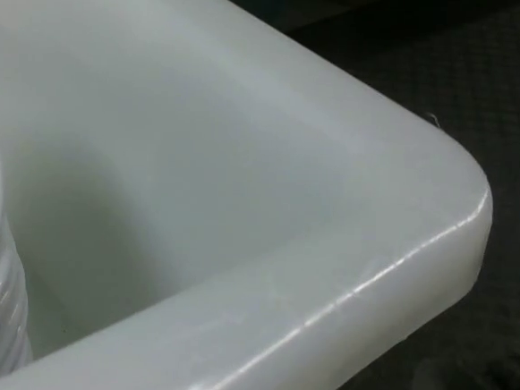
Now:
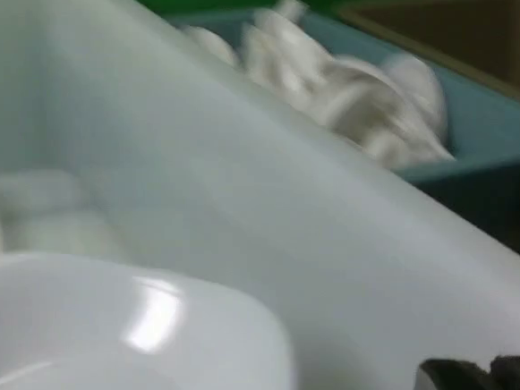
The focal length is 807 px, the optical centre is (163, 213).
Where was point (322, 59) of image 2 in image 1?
out of view
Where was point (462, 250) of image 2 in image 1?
[195, 12]
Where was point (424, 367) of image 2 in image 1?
on the gripper
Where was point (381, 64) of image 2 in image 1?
out of view
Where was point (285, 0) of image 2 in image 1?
out of view
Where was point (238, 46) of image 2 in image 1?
out of view
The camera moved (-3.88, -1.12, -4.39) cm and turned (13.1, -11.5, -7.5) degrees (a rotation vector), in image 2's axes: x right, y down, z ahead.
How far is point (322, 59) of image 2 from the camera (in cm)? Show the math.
Same point in image 1: out of view, so can't triangulate
Depth by eye ≈ 60.9 cm
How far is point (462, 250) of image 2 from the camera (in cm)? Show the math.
Same point in image 1: (195, 12)
Lens distortion: small
Without the rotation = (195, 12) rotated by (-13.1, 11.5, 7.5) degrees = (372, 214)
Shift in x = 372 - 462 = -90 px
Pixels from centre = 372 - 163 = 209 px
Depth = (focal length * move right - pixels from centre * move ahead) / shift = (807 * (-3.88) - 209 * (-4.39)) / (-90) = (-3131.16 - (-917.51)) / (-90) = -2213.65 / (-90) = 24.6 cm
